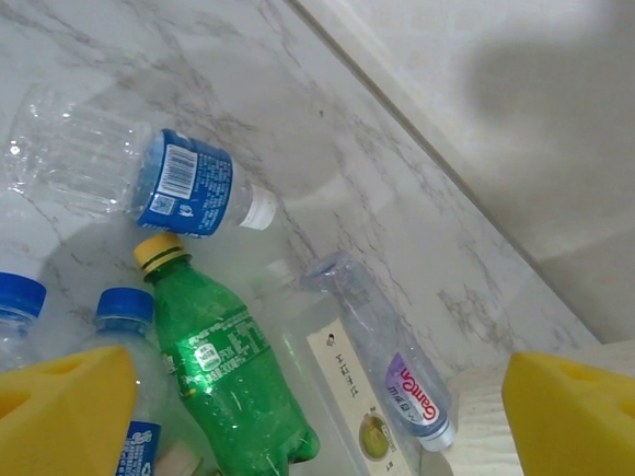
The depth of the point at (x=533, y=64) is 46 centimetres.
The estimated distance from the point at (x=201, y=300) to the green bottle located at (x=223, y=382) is 5 centimetres.
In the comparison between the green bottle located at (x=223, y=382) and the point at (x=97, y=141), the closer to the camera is the green bottle located at (x=223, y=382).
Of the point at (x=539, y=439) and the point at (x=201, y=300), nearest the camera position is the point at (x=539, y=439).
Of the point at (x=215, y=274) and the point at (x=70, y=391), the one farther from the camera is the point at (x=215, y=274).
